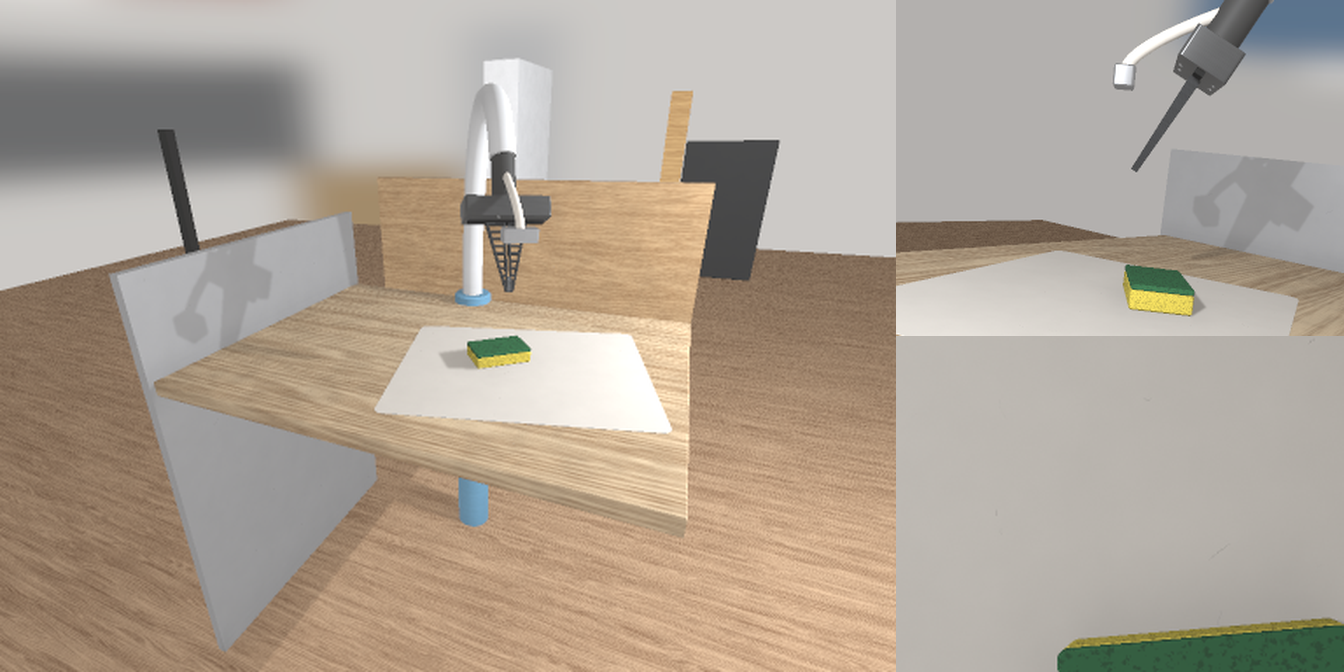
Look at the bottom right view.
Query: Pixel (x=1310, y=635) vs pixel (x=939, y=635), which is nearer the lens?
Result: Pixel (x=1310, y=635)
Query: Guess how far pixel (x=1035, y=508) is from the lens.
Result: 0.237 metres
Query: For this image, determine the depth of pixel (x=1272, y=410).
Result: 0.230 metres
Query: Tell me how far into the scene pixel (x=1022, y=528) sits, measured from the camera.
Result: 0.237 metres
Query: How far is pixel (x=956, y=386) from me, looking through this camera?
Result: 0.243 metres
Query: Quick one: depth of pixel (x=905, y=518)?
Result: 0.241 metres
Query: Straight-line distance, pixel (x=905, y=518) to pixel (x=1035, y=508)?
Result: 0.049 metres
